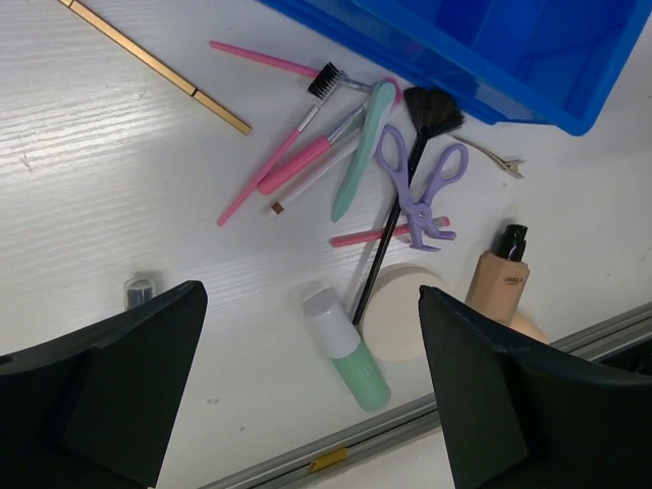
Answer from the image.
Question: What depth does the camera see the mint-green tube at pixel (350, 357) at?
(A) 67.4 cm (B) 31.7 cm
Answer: B

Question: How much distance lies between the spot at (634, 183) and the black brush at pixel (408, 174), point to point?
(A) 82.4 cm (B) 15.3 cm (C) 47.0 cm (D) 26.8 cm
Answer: D

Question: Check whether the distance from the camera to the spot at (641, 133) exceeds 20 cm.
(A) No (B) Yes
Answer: B

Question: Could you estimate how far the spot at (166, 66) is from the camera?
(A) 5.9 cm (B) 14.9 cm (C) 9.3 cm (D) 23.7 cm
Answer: D

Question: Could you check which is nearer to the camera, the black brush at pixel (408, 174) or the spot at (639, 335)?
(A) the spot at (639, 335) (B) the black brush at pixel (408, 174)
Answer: B

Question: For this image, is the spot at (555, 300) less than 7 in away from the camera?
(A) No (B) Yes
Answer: A

